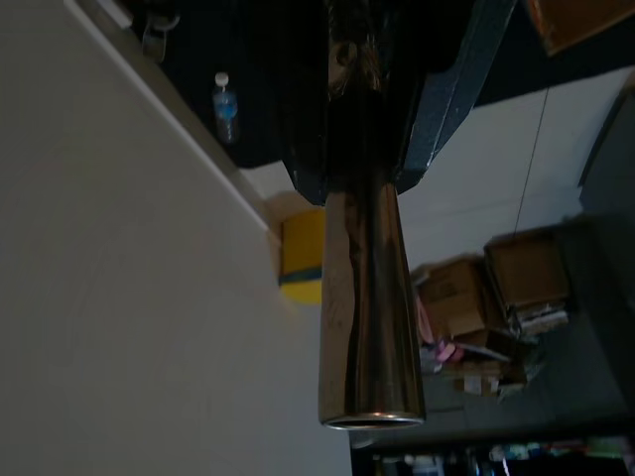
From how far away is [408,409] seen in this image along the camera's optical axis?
6.7 cm

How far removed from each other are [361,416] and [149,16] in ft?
3.061

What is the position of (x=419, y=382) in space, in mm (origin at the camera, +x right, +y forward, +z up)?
(18, 70, -25)

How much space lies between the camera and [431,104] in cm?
6.8

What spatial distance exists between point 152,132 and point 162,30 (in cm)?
20.6

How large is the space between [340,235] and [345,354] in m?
0.022

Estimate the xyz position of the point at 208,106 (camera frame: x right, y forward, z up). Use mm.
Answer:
(-263, 966, 333)

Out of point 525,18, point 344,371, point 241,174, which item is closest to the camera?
point 344,371

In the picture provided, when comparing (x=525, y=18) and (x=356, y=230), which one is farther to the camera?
(x=525, y=18)

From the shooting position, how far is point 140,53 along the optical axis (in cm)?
83.7

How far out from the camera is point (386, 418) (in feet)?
0.216

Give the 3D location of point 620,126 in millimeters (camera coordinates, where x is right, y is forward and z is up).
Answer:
(786, 1011, 299)

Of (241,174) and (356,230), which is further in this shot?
(241,174)

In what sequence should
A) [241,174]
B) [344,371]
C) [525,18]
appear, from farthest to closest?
[241,174] → [525,18] → [344,371]

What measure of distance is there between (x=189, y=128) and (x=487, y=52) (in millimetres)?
994

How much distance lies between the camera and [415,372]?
0.069m

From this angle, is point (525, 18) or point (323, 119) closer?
point (323, 119)

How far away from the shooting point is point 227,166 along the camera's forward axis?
1.110 m

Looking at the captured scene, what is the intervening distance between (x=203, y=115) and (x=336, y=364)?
102.3 centimetres

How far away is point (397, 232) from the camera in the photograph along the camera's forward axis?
74mm

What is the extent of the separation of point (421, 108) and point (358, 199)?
0.77 inches

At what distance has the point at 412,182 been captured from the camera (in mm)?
87

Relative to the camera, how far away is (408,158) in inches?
3.12
